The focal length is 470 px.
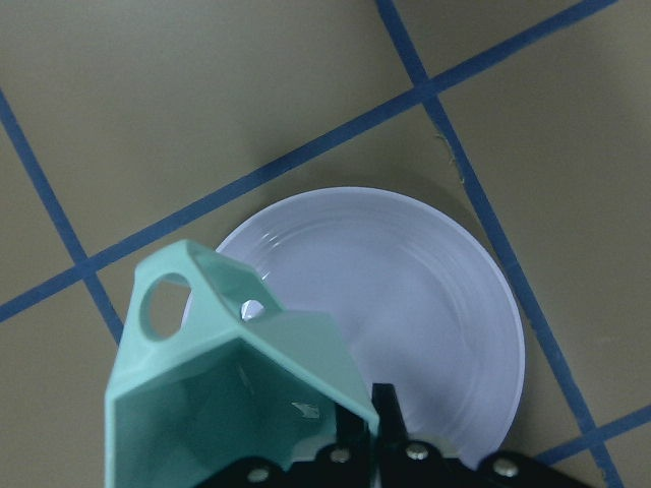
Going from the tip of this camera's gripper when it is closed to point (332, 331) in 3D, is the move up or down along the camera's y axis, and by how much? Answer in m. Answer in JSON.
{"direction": "up", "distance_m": 0.026}

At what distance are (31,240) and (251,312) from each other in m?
0.15

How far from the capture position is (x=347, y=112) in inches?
11.18

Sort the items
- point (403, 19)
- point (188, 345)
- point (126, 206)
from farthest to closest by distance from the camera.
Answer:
1. point (126, 206)
2. point (403, 19)
3. point (188, 345)

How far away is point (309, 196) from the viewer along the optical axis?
264 mm

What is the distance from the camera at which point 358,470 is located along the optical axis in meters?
0.11

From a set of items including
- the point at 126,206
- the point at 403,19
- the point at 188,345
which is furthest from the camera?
the point at 126,206

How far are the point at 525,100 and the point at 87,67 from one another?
26.6 cm

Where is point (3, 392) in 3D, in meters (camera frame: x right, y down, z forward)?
(-0.218, 0.099, 0.316)

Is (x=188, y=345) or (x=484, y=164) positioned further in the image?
(x=484, y=164)

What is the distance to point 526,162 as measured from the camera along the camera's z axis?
0.28 m

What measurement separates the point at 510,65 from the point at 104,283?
0.28 meters

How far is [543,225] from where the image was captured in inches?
11.17

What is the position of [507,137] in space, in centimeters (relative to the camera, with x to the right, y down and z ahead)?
(10.6, -6.4, 28.0)

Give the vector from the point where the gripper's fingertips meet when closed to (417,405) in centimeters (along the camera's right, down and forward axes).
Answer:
(4.3, 4.2, 13.5)

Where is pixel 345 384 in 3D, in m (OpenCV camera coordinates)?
(0.005, 0.042, 0.141)

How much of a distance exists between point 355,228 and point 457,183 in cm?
6.7

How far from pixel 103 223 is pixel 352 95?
176mm

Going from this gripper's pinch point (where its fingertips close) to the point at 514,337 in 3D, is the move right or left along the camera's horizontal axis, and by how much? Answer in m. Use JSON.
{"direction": "right", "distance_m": 0.094}

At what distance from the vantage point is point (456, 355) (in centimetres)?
29.0

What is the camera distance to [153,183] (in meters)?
0.29

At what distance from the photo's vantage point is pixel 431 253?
0.918 feet

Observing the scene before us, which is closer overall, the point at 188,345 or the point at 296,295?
the point at 188,345

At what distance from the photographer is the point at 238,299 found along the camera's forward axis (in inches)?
8.72

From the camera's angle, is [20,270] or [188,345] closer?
[188,345]

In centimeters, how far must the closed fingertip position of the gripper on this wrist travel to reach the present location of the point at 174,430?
6.5

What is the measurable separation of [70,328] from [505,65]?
1.040 feet
